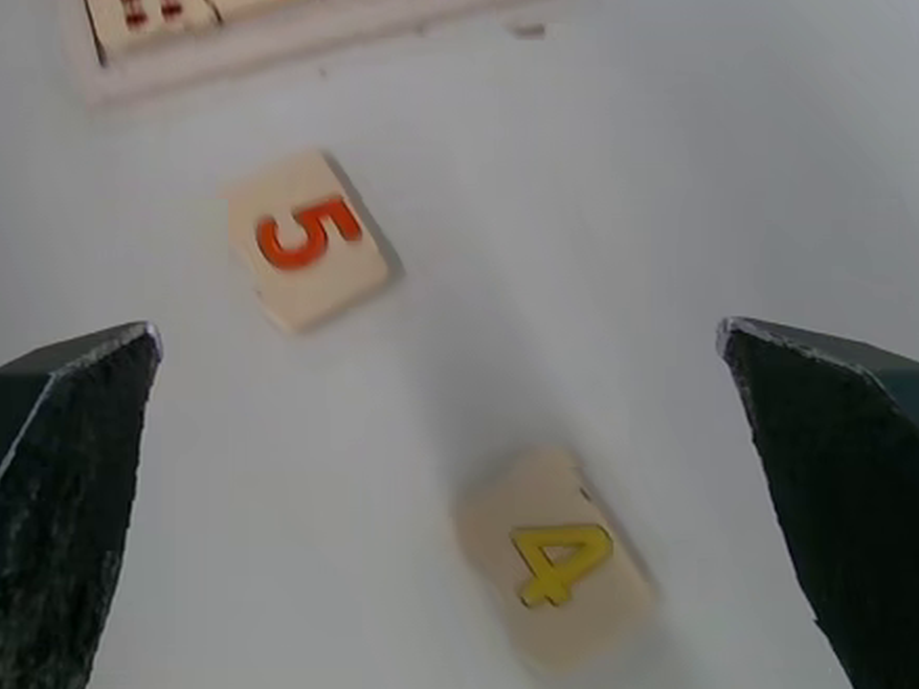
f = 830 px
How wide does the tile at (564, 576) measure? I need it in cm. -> The real width of the tile at (564, 576) is roughly 2.7 centimeters.
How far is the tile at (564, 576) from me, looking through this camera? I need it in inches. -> The tile at (564, 576) appears at a camera distance of 6.4 inches.
